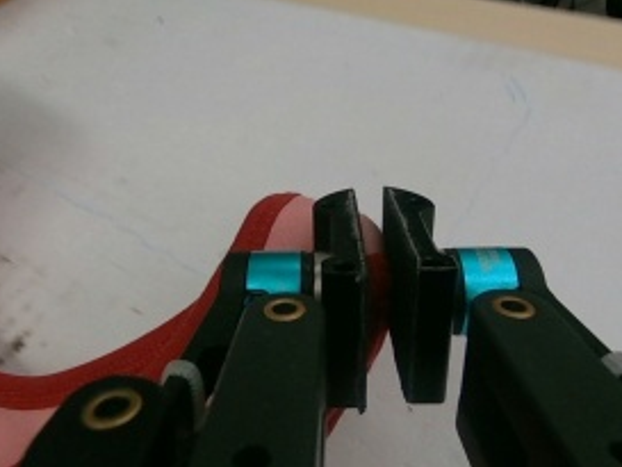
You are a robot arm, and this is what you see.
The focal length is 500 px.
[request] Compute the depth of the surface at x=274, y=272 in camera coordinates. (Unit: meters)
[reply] 0.086 meters.
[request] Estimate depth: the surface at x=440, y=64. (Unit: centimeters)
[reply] 26.8 centimeters.
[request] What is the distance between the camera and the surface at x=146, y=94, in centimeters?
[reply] 29.1 centimeters.
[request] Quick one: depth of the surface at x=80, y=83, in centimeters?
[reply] 31.2 centimeters.
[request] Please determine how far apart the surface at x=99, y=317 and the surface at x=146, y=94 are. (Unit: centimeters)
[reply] 15.3 centimeters.
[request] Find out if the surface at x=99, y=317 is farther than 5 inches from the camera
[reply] Yes.
